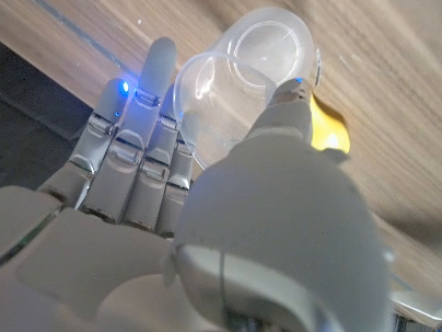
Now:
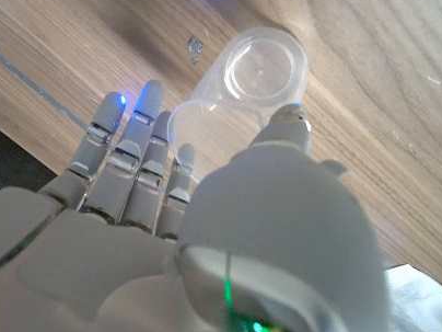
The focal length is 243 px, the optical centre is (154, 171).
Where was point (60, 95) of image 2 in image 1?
[81, 22]
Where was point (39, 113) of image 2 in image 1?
[61, 41]
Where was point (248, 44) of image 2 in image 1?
moved
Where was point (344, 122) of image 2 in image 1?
[412, 55]
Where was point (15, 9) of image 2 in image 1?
out of view
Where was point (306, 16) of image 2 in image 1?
out of view
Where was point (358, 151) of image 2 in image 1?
[421, 88]
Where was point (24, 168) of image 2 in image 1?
[52, 96]
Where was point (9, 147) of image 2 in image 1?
[35, 75]
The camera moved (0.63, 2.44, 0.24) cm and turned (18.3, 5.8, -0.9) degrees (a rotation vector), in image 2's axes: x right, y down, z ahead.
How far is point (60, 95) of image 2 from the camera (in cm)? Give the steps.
Same point in image 1: (81, 22)
Lens distortion: small, but non-square pixels can throw off triangulation
Depth ~ 34.7 cm
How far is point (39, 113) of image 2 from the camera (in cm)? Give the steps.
Same point in image 1: (61, 41)
Lens distortion: small, but non-square pixels can throw off triangulation
Depth ~ 40.7 cm
